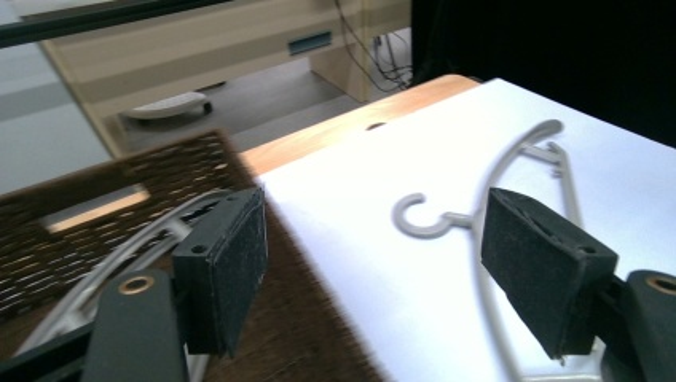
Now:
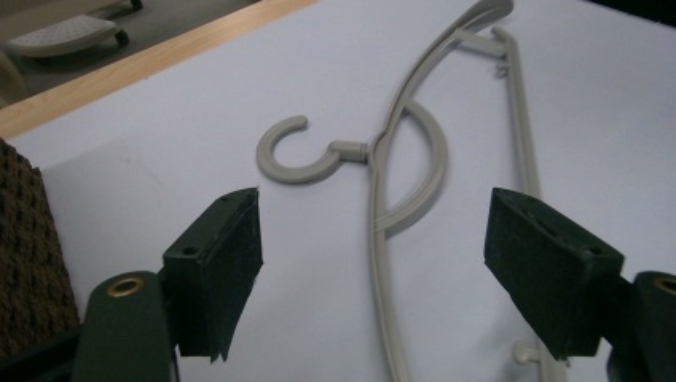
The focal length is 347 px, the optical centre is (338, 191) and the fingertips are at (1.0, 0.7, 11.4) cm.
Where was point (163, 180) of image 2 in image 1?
[330, 227]
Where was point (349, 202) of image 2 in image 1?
[461, 253]
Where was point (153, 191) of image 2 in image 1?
[325, 234]
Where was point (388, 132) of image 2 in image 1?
[483, 208]
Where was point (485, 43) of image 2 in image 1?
[542, 152]
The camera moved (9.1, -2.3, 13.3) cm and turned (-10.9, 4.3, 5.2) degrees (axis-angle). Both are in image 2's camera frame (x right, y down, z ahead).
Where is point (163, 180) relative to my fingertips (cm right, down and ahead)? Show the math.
In image 1: (330, 227)
Lens distortion: small
Corrected for the turn = (330, 227) rotated by (10.9, -4.3, -5.2) degrees = (304, 163)
Disparity in x = 304 − 163 = 141 px
Pixels from centre = 304 − 338 = -34 px
Depth = (focal length × move right − pixels from centre × move ahead) / disparity = (347 × 9.1 − (-34) × 13.3) / 141 = (3157.7 − (-452.2)) / 141 = 3609.9 / 141 = 25.6 cm
Right of the camera = (x − centre x) × depth / focal length = (163 − 338) × 25.6 / 347 = -12.9 cm
Down from the camera = (y − centre y) × depth / focal length = (180 − 191) × 25.6 / 347 = -0.8 cm
Offset = (right, down, depth) − fingertips = (-12.9, -0.8, 25.6) − (1.0, 0.7, 11.4) = (-13.9, -1.5, 14.2) cm
If I closed now, would that point be between the fingertips? no
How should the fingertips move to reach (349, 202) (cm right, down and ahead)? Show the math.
In image 1: (461, 253)
Lens distortion: small
Corrected for the turn = (461, 253) rotated by (10.9, -4.3, -5.2) degrees = (433, 176)
Disparity in x = 433 − 349 = 84 px
Pixels from centre = 433 − 338 = 95 px
Depth = (focal length × move right − pixels from centre × move ahead) / disparity = (347 × 9.1 − 95 × 13.3) / 84 = (3157.7 − 1263.5) / 84 = 1894.2 / 84 = 22.6 cm
Right of the camera = (x − centre x) × depth / focal length = (349 − 338) × 22.6 / 347 = 0.7 cm
Down from the camera = (y − centre y) × depth / focal length = (202 − 191) × 22.6 / 347 = 0.7 cm
Offset = (right, down, depth) − fingertips = (0.7, 0.7, 22.6) − (1.0, 0.7, 11.4) = (-0.3, 0.0, 11.2) cm
If I closed now, would that point be between the fingertips? no
